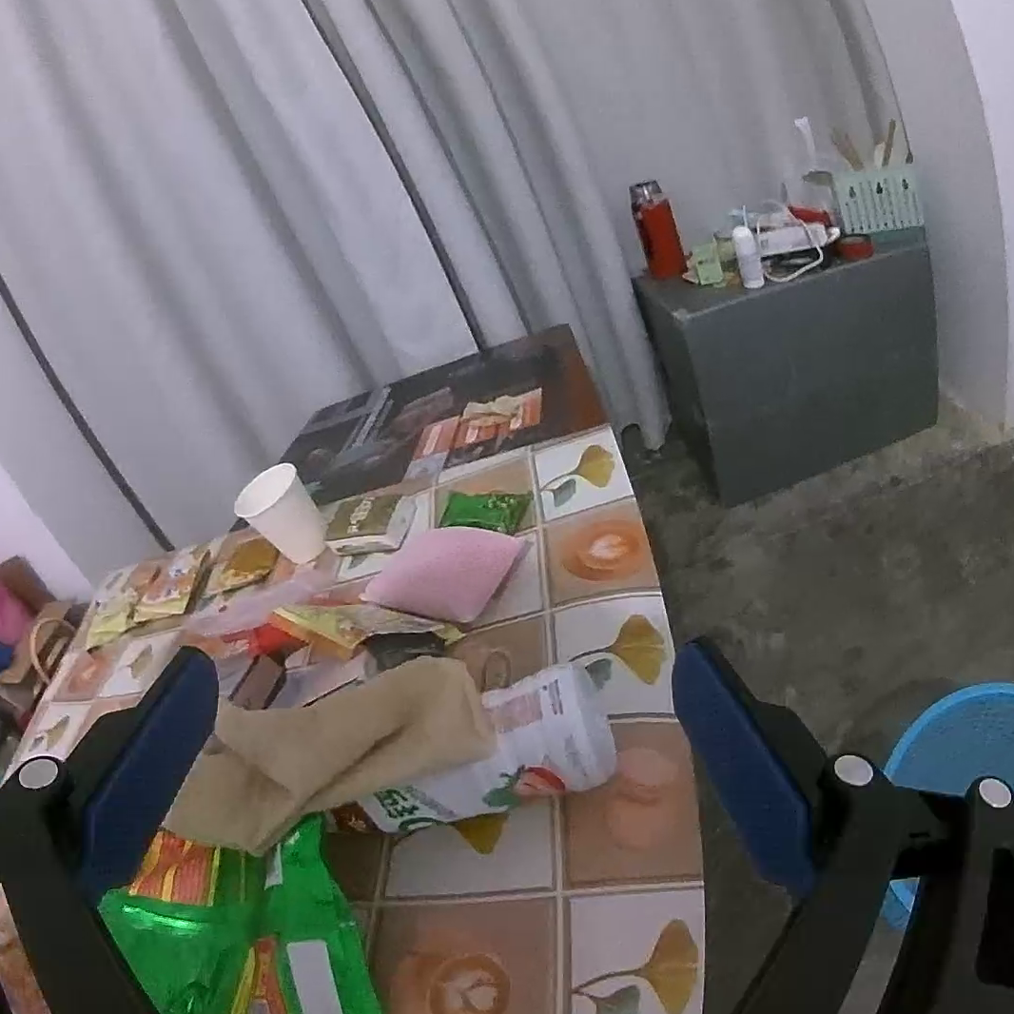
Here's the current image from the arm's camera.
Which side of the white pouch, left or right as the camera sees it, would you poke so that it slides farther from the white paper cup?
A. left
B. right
A

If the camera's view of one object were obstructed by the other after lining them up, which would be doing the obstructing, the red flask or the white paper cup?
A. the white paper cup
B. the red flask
A

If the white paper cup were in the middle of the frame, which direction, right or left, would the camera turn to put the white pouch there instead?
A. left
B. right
B

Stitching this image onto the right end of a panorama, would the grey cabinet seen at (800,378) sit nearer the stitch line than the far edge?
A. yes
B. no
B

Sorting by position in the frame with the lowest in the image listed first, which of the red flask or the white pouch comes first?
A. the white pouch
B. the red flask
A

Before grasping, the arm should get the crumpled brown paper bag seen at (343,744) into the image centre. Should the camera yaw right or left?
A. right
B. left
B

